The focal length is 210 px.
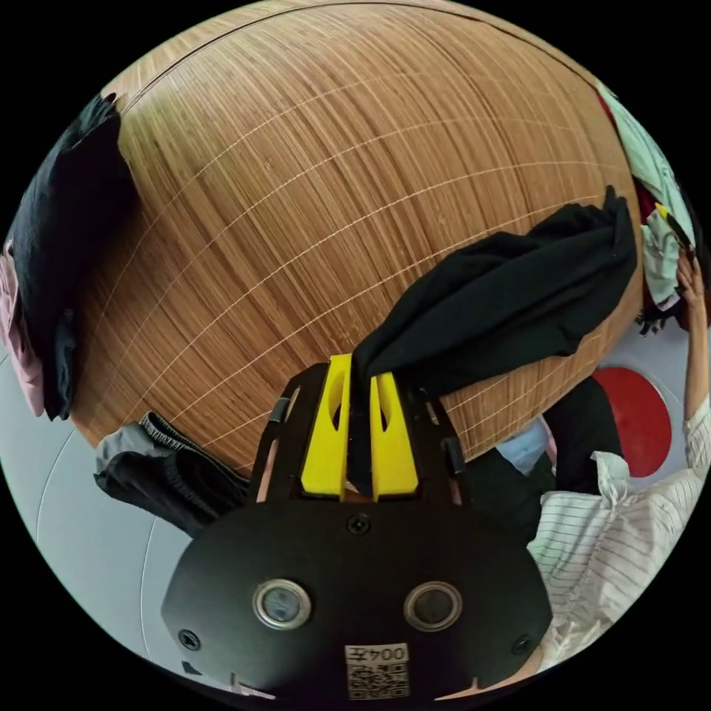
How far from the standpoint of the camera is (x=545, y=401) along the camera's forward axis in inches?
11.32

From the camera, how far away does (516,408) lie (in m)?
0.278

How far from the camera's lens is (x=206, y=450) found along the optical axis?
0.828 feet

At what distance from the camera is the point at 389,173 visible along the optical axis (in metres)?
0.135

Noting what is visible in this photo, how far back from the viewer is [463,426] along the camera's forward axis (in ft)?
0.899

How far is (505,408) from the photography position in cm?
27.2

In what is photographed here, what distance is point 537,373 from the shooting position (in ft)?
0.822

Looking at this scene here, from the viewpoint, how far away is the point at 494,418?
0.277 metres
